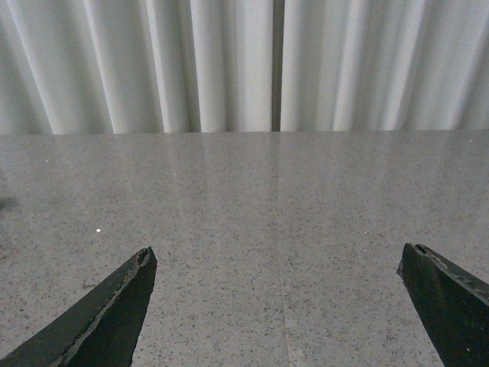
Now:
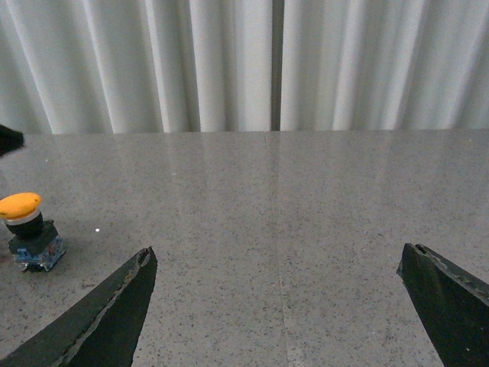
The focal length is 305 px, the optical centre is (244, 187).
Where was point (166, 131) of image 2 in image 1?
[166, 131]
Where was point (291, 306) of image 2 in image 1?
[292, 306]
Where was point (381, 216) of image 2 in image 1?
[382, 217]
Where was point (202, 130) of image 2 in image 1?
[203, 130]
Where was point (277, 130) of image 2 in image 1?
[278, 130]
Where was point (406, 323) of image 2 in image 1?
[407, 324]
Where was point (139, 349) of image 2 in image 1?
[140, 349]
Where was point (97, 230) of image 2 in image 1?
[98, 230]
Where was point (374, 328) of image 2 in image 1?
[375, 329]
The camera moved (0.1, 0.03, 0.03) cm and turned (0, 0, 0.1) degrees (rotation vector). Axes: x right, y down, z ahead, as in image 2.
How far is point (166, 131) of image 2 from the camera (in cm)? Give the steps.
In image 1: (166, 131)
Lens distortion: small
Corrected for the turn = (166, 131) rotated by (0, 0, -0.1) degrees = (166, 131)
Parallax in x = 166 - 166 = 0 px, too small to triangulate
Estimated depth ≈ 67.8 cm
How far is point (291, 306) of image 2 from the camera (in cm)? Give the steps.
In image 1: (292, 306)
Lens distortion: small
Corrected for the turn = (292, 306) rotated by (0, 0, -0.1) degrees = (292, 306)
Parallax in x = 292 - 291 = 1 px, too small to triangulate
Estimated depth ≈ 27.3 cm
